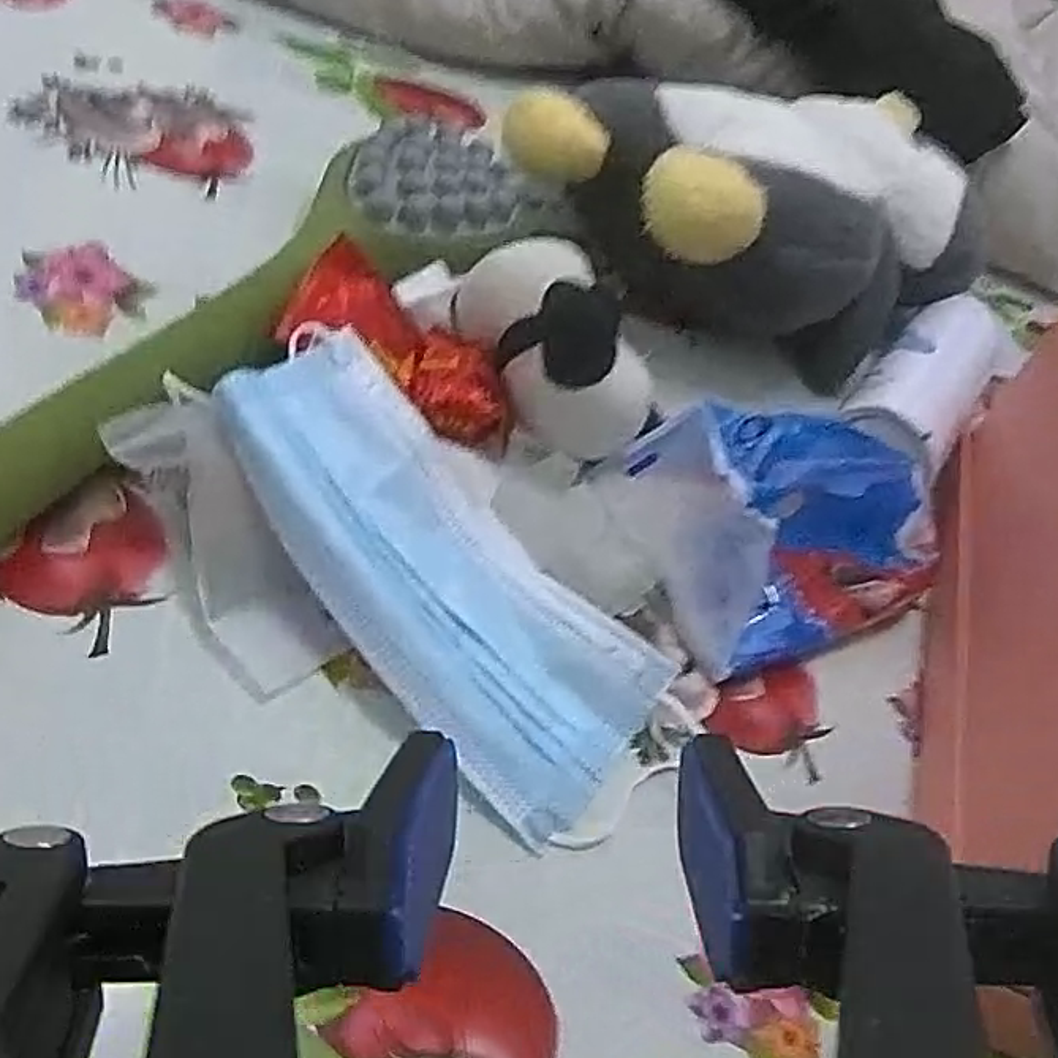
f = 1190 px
Which way should the red wrapper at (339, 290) slide to reach the farther side edge of the photo, right or left? Answer: right
If the red wrapper were knocked straight sideways toward the farther of the photo's left and right edges, which edge would it head for, left or right? Answer: right
